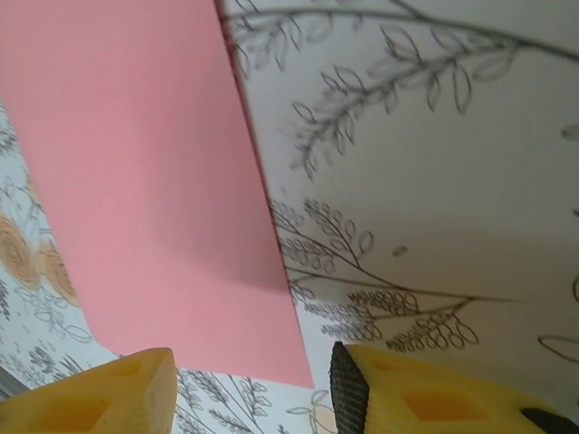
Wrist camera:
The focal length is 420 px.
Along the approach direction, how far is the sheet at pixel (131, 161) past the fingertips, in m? About 0.045 m
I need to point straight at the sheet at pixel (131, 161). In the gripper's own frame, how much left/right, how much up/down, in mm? 35 mm to the left, 32 mm up
